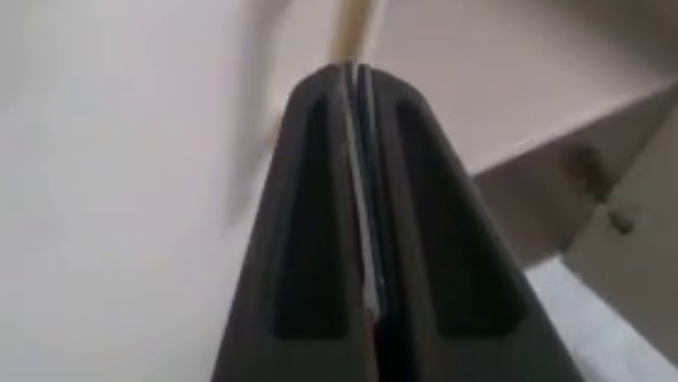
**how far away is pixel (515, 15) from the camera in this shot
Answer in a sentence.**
The camera sees pixel (515, 15) at a depth of 64.7 cm.

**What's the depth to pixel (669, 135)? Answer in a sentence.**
From where the picture was taken, pixel (669, 135) is about 72.2 cm away.

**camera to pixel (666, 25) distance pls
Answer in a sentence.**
Seen from the camera, pixel (666, 25) lies at a depth of 67.0 cm.

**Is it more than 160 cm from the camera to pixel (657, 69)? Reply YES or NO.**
NO

